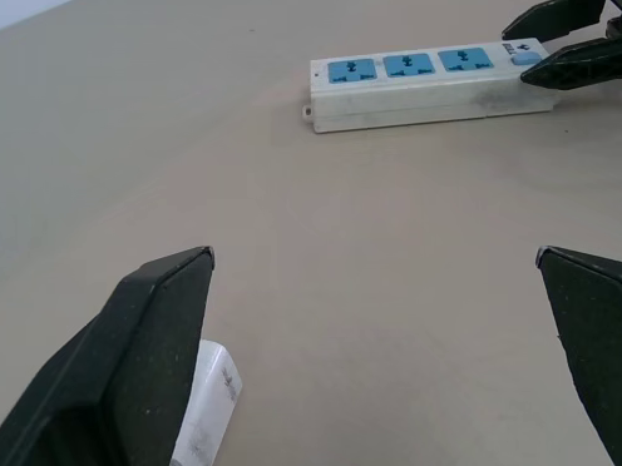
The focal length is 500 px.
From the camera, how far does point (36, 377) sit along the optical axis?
0.063 meters

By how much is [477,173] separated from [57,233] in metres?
0.263

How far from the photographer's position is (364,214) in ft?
0.950

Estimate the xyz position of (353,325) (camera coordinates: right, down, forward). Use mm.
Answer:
(20, 44, 235)

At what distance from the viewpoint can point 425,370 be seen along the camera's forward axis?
214 millimetres

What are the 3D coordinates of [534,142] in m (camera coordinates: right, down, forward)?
(0.149, -0.061, 0.323)

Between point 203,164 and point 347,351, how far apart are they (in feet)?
0.593

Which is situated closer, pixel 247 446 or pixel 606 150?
pixel 247 446

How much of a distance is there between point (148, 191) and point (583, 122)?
30.0 cm

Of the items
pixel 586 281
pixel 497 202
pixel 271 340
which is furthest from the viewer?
pixel 497 202

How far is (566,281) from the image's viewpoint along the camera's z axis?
9.0 centimetres

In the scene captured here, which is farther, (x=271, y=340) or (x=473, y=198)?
(x=473, y=198)

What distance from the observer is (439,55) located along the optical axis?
1.158 feet

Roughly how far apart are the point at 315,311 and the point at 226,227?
0.274ft

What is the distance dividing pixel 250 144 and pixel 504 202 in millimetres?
178

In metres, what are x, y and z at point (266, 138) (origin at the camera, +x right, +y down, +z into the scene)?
(-0.032, -0.069, 0.360)

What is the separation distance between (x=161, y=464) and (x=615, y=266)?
0.257 ft

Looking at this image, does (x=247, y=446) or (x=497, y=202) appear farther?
(x=497, y=202)

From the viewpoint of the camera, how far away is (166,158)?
1.162ft

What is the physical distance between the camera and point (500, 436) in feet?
0.619

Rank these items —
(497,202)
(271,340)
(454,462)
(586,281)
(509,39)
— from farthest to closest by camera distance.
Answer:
(509,39) → (497,202) → (271,340) → (454,462) → (586,281)

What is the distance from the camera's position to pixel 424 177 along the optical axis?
0.309 meters

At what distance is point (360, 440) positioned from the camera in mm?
195
